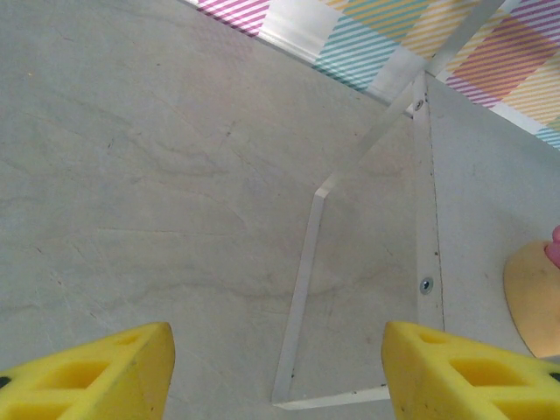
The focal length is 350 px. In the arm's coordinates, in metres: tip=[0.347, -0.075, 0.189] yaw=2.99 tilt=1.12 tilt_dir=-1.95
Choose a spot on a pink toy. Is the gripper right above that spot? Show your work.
Pink toy: at (553, 249)
Going straight down, the gripper lands at: (168, 406)
Error right in the picture ≈ 0.122 m
Error up in the picture ≈ 0.045 m
Picture right, in the arm's axes = (cos(yaw), sin(yaw)) = (cos(2.99), sin(2.99)) = (-0.989, 0.151)
Picture up, in the arm's axes = (-sin(yaw), cos(yaw)) = (-0.151, -0.989)
Move = error right × picture right + error up × picture up = 0.122 × (-0.989, 0.151) + 0.045 × (-0.151, -0.989) = (-0.127, -0.026) m
Target = tip + move = (0.347, -0.075) + (-0.127, -0.026) = (0.220, -0.101) m
Length of the move = √((-0.127)² + (-0.026)²) = 0.130 m
Lined up (within 0.02 m)? 0.130 ≥ 0.02, so no
